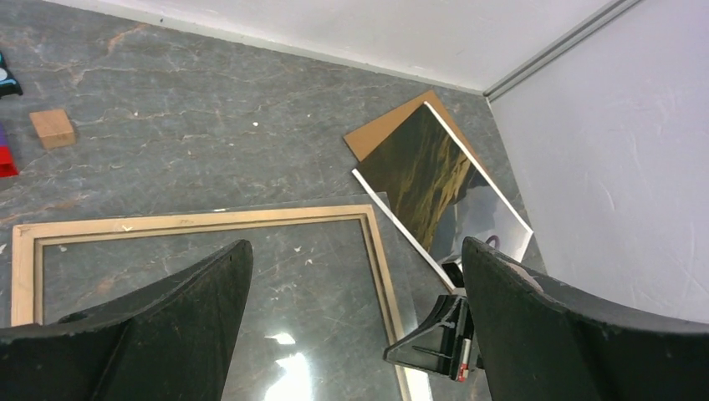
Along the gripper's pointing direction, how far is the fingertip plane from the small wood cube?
Roughly 9.2 inches.

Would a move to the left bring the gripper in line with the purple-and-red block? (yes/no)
Yes.

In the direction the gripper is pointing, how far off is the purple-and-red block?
Roughly 7.1 inches.

